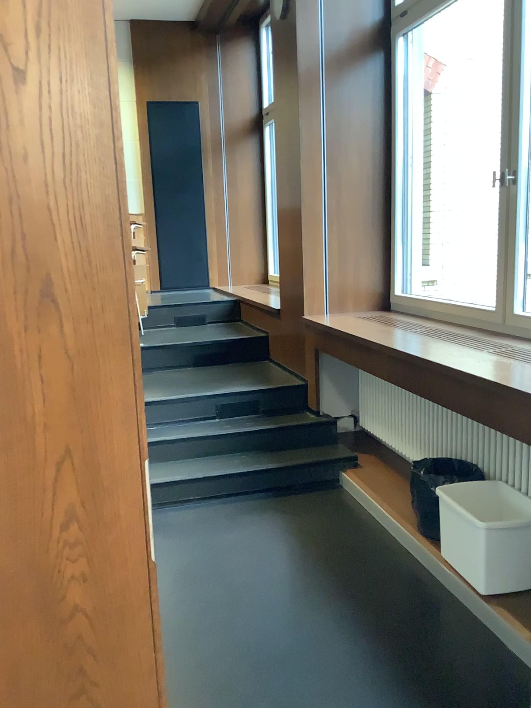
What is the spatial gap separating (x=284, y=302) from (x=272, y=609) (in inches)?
93.9

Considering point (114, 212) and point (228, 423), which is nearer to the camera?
point (114, 212)

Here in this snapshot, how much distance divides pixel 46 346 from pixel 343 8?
151 inches

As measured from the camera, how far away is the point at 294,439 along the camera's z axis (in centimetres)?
420

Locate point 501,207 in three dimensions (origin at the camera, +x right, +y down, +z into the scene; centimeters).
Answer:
(116, -72, 326)

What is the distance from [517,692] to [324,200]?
311cm

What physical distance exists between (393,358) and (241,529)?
119cm

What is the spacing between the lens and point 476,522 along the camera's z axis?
2597mm

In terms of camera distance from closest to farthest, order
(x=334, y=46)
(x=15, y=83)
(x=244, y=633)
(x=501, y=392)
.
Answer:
1. (x=15, y=83)
2. (x=501, y=392)
3. (x=244, y=633)
4. (x=334, y=46)

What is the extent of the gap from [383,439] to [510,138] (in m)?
2.00

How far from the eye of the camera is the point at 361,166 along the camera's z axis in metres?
4.42

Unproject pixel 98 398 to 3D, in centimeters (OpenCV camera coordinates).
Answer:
(-31, 8, 123)

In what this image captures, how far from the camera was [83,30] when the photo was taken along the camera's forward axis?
111 cm

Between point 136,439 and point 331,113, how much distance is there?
11.7 ft

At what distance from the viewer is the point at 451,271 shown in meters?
4.81

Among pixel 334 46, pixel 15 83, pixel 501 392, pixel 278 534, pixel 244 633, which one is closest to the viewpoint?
pixel 15 83

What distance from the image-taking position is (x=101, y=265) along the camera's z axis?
117 cm

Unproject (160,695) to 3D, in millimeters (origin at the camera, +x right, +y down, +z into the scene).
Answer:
(-222, 724, 1389)

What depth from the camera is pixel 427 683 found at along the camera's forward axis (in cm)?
222

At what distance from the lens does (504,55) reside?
10.2 feet

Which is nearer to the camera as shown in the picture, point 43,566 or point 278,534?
point 43,566

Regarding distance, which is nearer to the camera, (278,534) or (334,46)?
(278,534)

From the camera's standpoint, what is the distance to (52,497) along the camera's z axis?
4.05 feet
